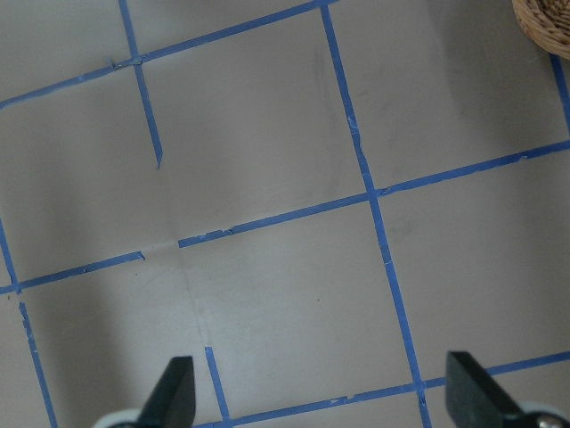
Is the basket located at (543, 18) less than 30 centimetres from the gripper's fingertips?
no
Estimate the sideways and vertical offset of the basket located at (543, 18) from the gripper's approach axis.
23.8 centimetres to the right; 22.0 centimetres up
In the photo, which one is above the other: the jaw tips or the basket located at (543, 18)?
the basket located at (543, 18)
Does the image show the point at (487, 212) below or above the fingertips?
above
